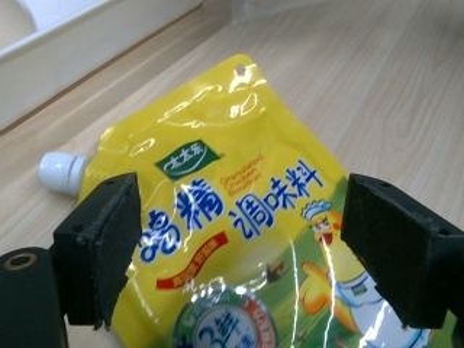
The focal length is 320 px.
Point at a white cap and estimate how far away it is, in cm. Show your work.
Pixel: (61, 164)
Endpoints: (39, 166), (81, 176)
Apparent span = √((81 − 39)² + (176 − 166)²) = 43 px
Real span ≈ 2.1 cm
Depth = focal length × real span / apparent span = 320 × 2.1 / 43 = 15.6 cm
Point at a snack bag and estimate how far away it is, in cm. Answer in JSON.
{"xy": [250, 279], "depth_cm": 14.1}
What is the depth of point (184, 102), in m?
0.192
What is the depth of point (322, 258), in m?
0.150
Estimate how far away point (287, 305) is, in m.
0.135
